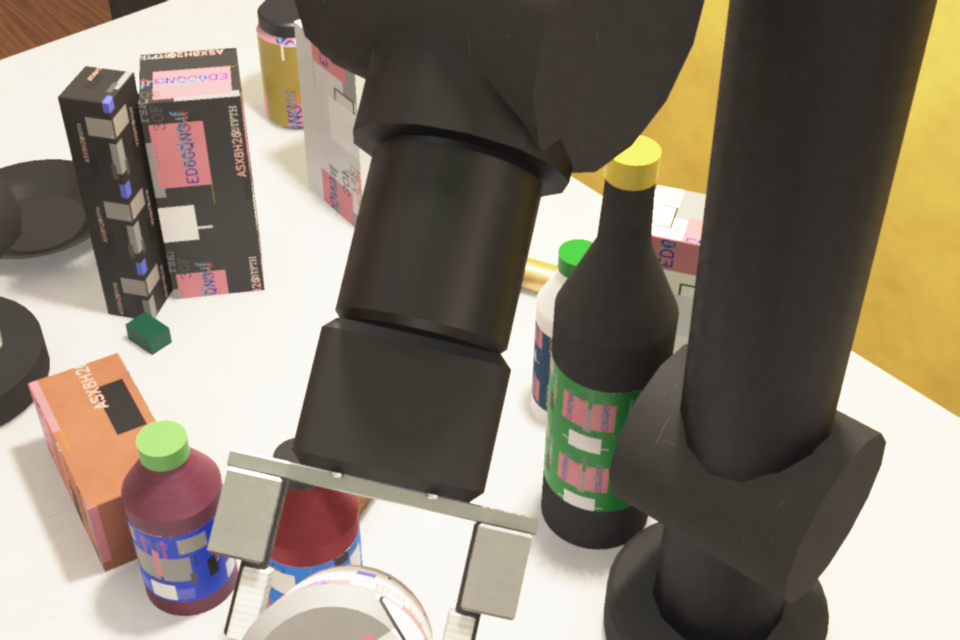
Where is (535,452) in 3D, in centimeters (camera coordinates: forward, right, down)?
(94.9, 4.1, 9.8)

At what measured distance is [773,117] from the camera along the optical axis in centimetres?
52.7

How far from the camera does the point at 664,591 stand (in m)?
0.784

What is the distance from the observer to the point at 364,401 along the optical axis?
1.463 ft

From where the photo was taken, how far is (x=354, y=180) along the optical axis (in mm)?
1111

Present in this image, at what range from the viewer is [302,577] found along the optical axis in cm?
76.1

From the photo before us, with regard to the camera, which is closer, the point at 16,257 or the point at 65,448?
the point at 65,448

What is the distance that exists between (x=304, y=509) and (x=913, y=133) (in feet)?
2.351

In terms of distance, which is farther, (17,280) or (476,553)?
(17,280)

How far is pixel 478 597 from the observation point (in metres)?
0.439

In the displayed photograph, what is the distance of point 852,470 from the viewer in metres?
0.682

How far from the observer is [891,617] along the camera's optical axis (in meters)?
0.843

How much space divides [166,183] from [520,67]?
2.063 feet

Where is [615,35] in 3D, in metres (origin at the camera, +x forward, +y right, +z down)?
(0.448, 0.047, -0.099)

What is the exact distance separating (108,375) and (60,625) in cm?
17.7

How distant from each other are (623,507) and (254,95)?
2.179 feet

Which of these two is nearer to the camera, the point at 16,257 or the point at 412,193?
the point at 412,193
